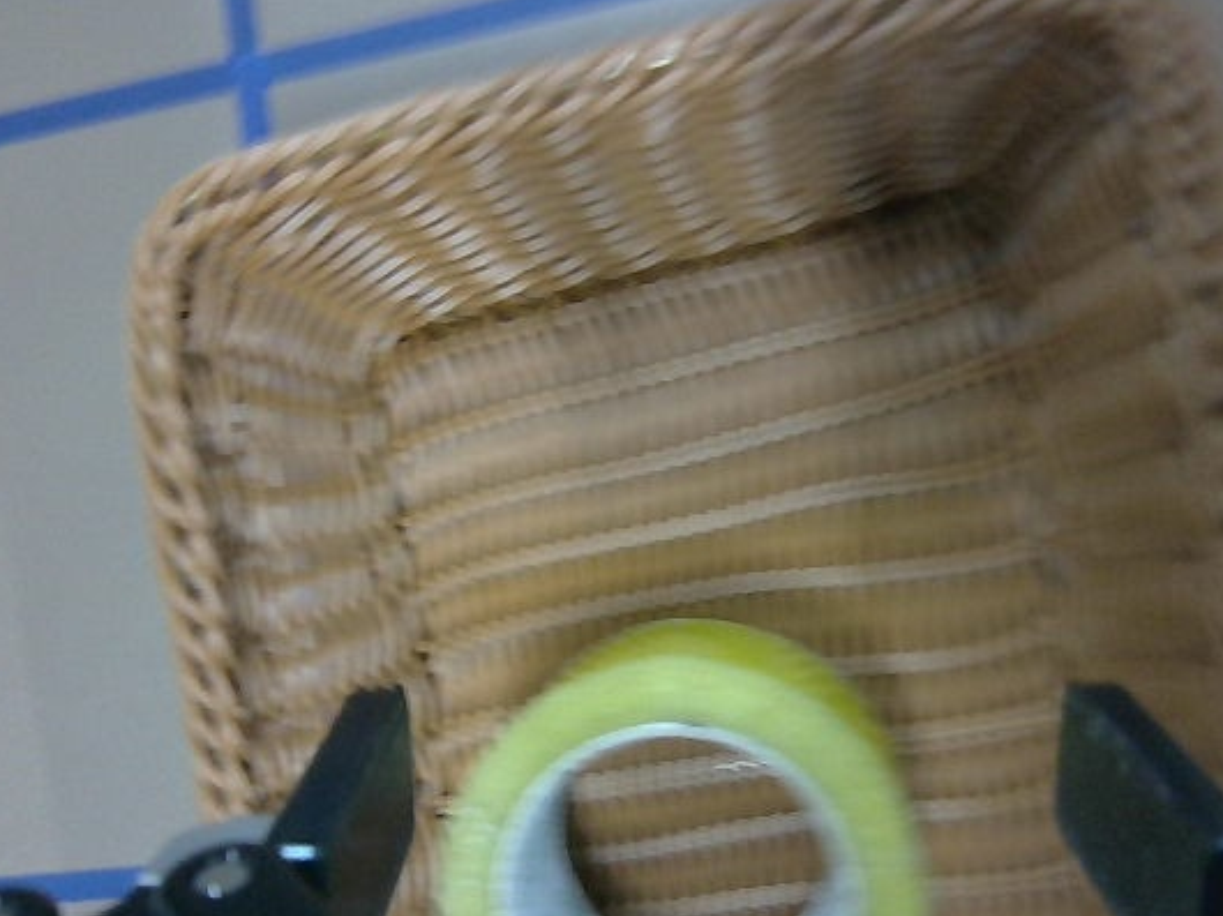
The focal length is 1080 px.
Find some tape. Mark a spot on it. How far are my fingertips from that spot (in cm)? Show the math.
Where the fingertips would meet: pixel (733, 713), depth ≈ 15.9 cm
Tape: pixel (737, 686), depth ≈ 25.0 cm
Forward = object depth - fingertip depth = 25.0 - 15.9 = 9.1 cm
Right of the fingertips ≈ 0.7 cm
Down from the fingertips ≈ 1.6 cm
Distance = √(forward² + right² + down²) = √(9.1² + 0.7² + 1.6²) = 9.3 cm
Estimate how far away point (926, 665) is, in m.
0.296
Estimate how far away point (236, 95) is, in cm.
32.7
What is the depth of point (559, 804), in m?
0.309
